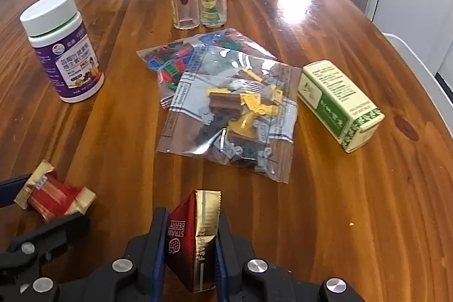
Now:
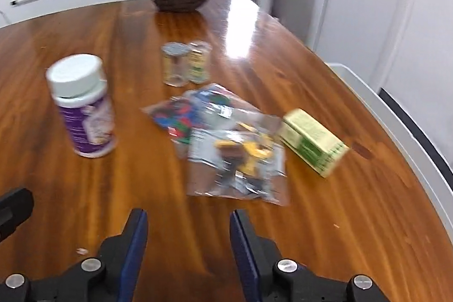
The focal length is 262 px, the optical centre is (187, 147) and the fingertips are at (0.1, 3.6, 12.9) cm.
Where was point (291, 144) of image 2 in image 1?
[310, 102]
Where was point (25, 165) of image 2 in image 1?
[13, 111]
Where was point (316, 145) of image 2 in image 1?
[341, 106]
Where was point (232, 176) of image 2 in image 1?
[219, 134]
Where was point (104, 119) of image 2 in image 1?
[79, 59]
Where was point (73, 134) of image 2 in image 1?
[50, 76]
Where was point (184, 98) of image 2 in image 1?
[188, 41]
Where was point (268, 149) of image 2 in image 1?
[275, 104]
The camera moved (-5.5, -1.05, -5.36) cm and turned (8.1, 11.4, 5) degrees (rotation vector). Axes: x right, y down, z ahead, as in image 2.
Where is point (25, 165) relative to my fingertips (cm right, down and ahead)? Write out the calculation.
In image 1: (13, 111)
Lens distortion: too large to triangulate
Depth ≈ 25.0 cm
Right of the camera ≈ -18.0 cm
Down from the camera ≈ 2.0 cm
From the fingertips = (right, down, depth) − fingertips = (-18.0, 2.0, 25.0) − (0.1, 3.6, 12.9) = (-18.1, -1.6, 12.1) cm
If I closed now, would that point be between the fingertips? no
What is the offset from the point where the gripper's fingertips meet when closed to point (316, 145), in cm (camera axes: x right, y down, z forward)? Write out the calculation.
In image 1: (341, 106)
Lens distortion: significant, but it mostly cancels in the depth
Without the rotation = (341, 106) rotated by (-8.1, -11.4, -5) degrees = (274, 136)
Disparity in x = 274 − 316 = -42 px
Pixels from centre = 274 − 187 = 87 px
Depth = (focal length × move right − pixels from centre × move ahead) ÷ disparity = (262 × (-5.5) − 87 × (-5.36)) ÷ (-42) = (-1441 − (-466.32)) ÷ (-42) = -974.68 ÷ (-42) = 23.2 cm
Right of the camera ≈ 12.5 cm
Down from the camera ≈ -0.3 cm
From the fingertips = (right, down, depth) − fingertips = (12.5, -0.3, 23.2) − (0.1, 3.6, 12.9) = (12.4, -3.9, 10.3) cm
If I closed now, would that point be between the fingertips? no
